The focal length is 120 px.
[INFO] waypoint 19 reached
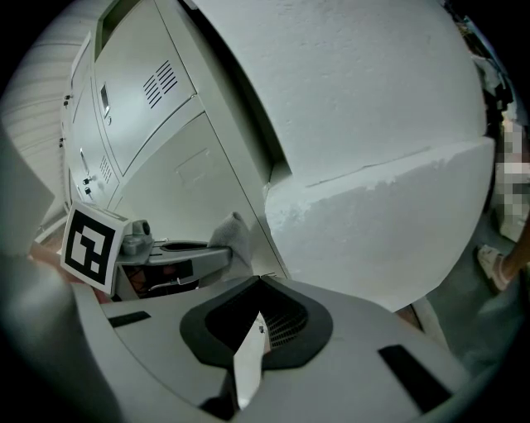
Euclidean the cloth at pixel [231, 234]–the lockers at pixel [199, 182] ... 0.096 meters
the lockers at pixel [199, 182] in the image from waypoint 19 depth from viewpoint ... 0.176 meters
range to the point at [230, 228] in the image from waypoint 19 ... 0.163 meters
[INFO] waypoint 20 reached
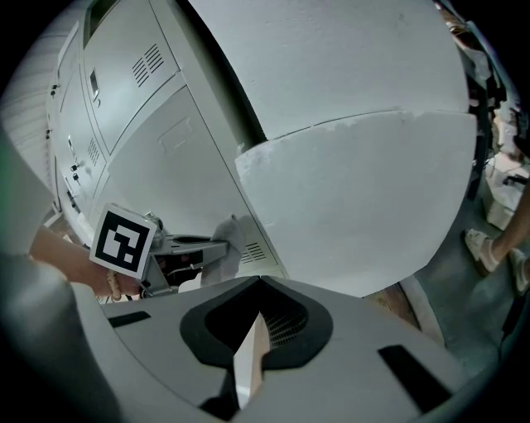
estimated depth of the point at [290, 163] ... 0.109 meters
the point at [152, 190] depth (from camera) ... 0.198 meters
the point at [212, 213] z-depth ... 0.231 meters
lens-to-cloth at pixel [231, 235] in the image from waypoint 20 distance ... 0.215 meters
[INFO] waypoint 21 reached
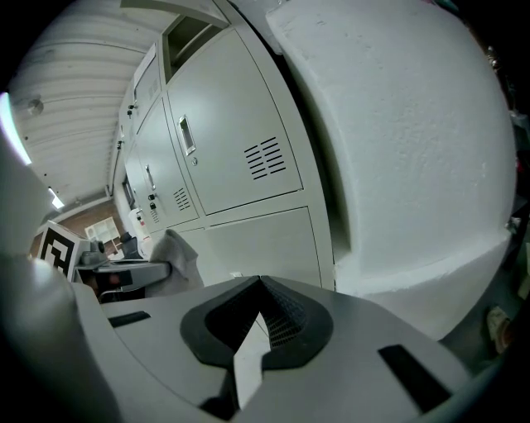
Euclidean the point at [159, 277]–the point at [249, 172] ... 0.230 meters
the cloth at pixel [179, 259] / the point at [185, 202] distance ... 0.228 meters
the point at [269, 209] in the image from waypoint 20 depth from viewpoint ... 0.137 meters
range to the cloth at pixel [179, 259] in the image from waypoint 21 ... 0.162 meters
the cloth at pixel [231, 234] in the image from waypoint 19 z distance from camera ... 0.165 meters
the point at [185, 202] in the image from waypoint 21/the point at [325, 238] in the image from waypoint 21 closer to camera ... The point at [325, 238] in the image from waypoint 21
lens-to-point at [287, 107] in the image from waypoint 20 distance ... 0.104 meters
